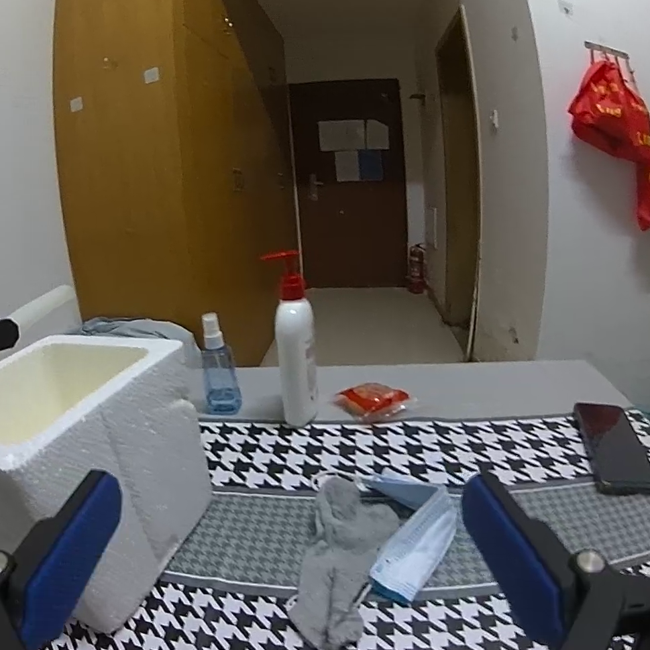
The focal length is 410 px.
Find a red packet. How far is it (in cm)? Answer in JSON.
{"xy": [374, 400], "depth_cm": 48.0}
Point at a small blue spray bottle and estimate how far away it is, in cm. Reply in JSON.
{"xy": [218, 380], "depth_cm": 50.9}
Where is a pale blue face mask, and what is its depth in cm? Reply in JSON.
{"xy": [414, 537], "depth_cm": 27.9}
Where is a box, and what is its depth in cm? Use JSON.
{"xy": [129, 437], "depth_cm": 25.1}
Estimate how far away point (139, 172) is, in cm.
137.7
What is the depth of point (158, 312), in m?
1.604
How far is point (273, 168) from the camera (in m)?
2.835
